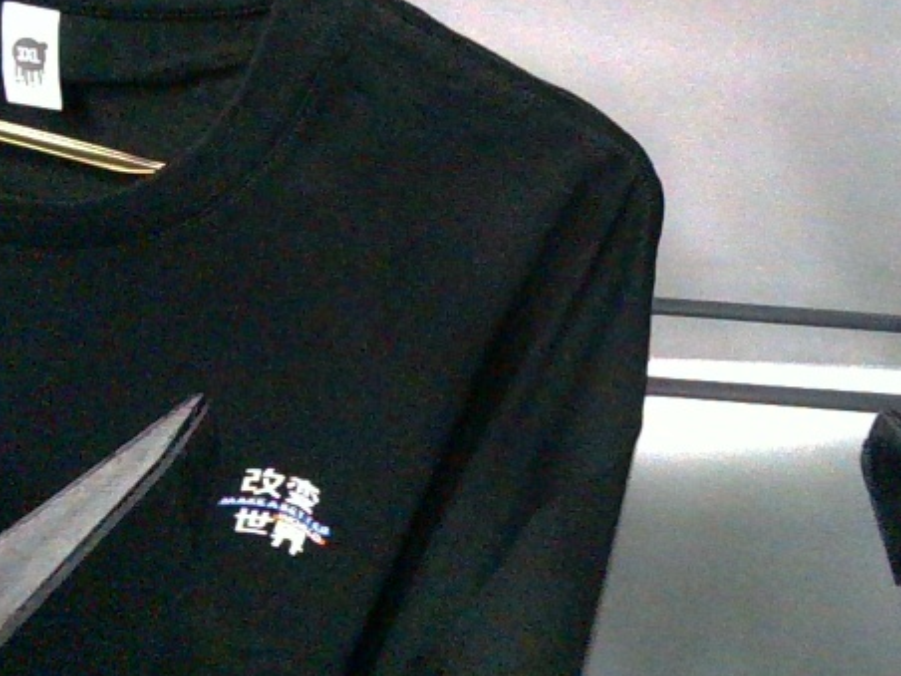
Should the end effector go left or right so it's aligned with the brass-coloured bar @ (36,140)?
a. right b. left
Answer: b
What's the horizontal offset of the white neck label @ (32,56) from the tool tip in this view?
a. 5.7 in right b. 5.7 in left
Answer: b
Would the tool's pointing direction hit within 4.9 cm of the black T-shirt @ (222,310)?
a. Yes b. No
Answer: b
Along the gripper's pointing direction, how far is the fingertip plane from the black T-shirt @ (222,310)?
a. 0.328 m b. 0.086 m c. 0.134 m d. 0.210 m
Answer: c
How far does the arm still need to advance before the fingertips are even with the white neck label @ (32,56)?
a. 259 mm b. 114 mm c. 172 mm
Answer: c
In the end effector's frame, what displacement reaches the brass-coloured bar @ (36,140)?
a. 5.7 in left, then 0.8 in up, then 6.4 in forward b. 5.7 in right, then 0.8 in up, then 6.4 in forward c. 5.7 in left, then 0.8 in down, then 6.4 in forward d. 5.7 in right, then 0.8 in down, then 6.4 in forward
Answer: c
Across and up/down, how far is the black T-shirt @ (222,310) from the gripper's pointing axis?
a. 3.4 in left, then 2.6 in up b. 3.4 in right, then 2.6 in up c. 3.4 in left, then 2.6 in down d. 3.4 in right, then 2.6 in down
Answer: c
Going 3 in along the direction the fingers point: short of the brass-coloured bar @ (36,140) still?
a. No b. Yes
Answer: b
